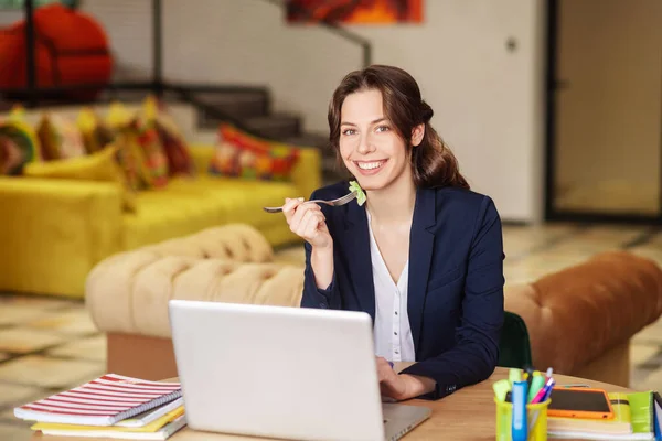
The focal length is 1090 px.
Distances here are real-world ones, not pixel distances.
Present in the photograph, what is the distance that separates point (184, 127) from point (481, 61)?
2.39m

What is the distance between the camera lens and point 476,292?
7.29ft

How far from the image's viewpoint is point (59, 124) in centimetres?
663

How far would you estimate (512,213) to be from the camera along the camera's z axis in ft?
28.7

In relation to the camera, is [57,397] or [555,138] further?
[555,138]

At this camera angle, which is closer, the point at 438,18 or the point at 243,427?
the point at 243,427

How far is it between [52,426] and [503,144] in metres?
7.20

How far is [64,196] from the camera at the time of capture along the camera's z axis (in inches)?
233

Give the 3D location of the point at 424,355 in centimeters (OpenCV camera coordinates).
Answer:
(20, 29, 232)

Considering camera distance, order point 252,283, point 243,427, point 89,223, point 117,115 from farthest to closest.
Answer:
point 117,115 → point 89,223 → point 252,283 → point 243,427

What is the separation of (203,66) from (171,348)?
21.2 feet

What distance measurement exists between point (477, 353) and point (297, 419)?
1.86 ft

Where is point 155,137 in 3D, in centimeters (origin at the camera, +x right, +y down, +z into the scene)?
(-117, -55, 726)

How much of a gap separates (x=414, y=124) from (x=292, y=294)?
0.98 metres

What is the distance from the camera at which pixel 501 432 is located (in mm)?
1642

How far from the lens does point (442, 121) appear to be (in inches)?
348

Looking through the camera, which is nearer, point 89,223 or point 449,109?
point 89,223

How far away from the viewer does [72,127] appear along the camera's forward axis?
6680 mm

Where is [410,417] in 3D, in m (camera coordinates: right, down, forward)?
(0.13, 0.32, 1.79)

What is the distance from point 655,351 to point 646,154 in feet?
13.7

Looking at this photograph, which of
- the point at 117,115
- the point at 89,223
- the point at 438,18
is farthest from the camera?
the point at 438,18

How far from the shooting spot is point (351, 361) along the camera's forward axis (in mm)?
1553

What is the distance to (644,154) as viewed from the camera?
28.9 feet
